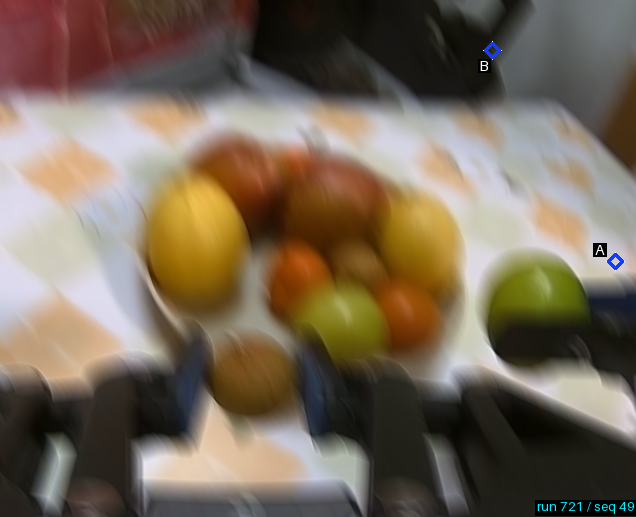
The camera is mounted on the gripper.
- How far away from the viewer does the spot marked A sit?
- 0.431 meters
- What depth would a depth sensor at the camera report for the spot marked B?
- 1.152 meters
